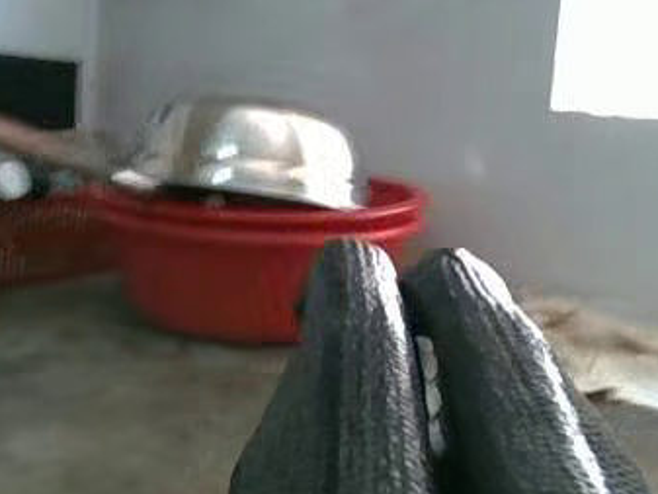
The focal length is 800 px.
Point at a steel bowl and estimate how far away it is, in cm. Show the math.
Location: (209, 143)
Opposite edges: (138, 136), (355, 161)
Apparent size = sqrt((355 - 138)^2 + (161 - 136)^2) = 218 px
Physical size: about 17.7 cm
Depth = focal length * physical size / apparent size = 800 * 17.7 / 218 = 65.0 cm
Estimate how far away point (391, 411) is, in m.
0.065
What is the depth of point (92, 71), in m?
1.031
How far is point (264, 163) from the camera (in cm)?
61.6
